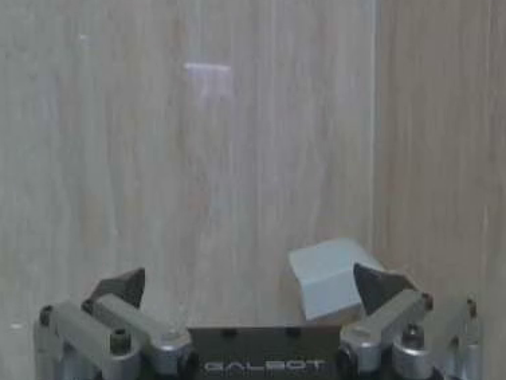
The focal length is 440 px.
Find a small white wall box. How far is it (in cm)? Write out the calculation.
Position in the image: (321, 267)
Edges: (329, 240), (348, 307)
Apparent size = √((348 - 329)² + (307 - 240)²) = 70 px
Real size ≈ 8.9 cm
Depth = focal length · real size / apparent size = 440 · 8.9 / 70 = 55.9 cm
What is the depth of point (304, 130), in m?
0.651
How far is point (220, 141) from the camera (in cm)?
63.4
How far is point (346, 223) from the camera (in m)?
0.664
